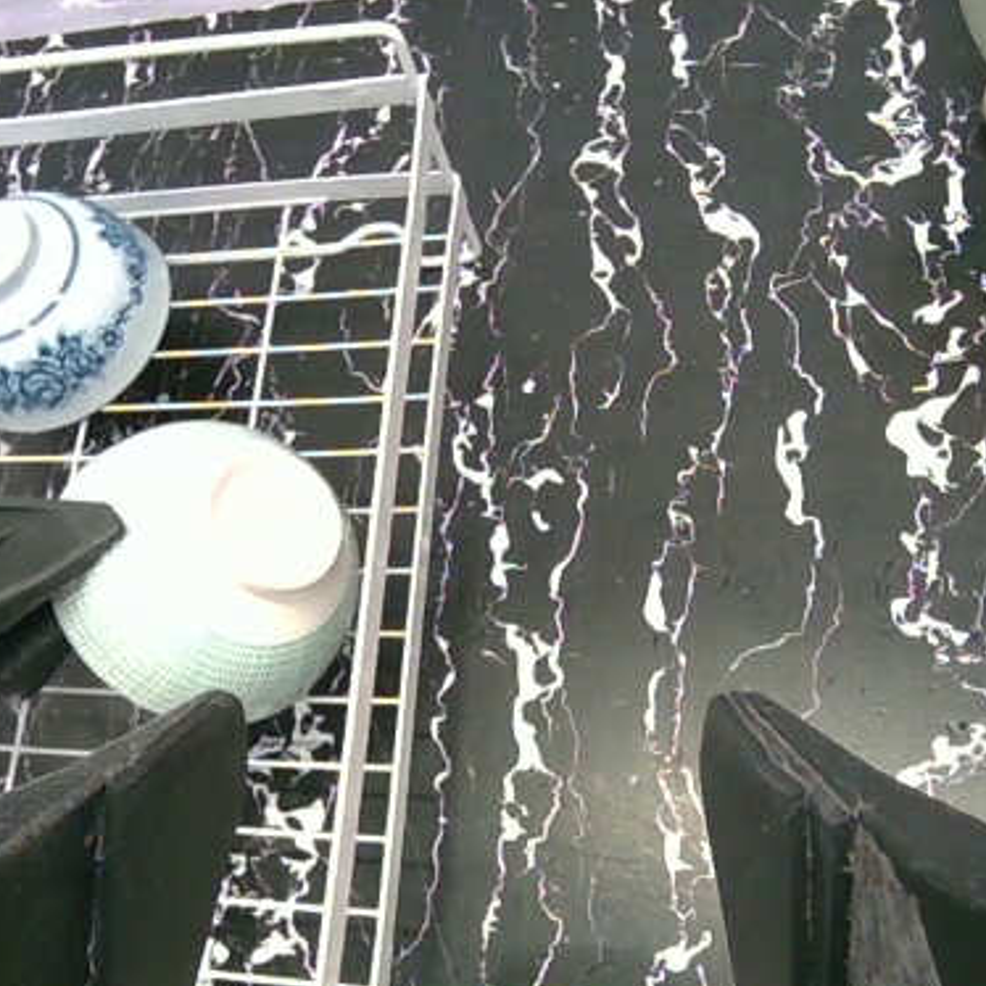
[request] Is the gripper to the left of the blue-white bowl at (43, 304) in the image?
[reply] no
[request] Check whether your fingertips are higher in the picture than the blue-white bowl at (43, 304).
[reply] no
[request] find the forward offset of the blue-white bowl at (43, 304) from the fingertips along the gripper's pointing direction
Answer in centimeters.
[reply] approx. 29.4 centimeters
